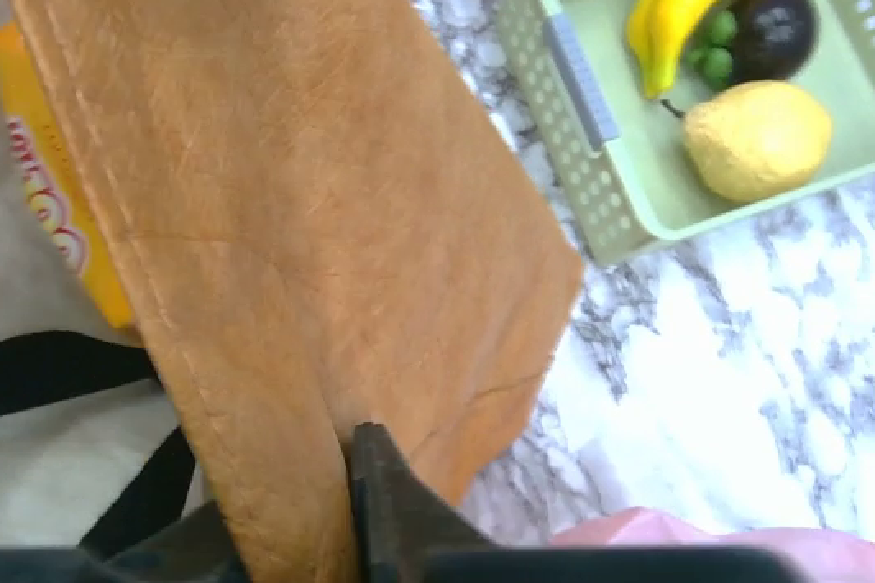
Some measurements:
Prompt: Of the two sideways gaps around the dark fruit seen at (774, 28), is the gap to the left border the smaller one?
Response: no

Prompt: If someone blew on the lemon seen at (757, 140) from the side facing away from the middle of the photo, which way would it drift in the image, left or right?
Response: left

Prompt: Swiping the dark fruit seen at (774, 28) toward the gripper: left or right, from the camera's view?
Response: left

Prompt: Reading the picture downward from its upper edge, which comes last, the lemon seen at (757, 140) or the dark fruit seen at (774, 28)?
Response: the lemon

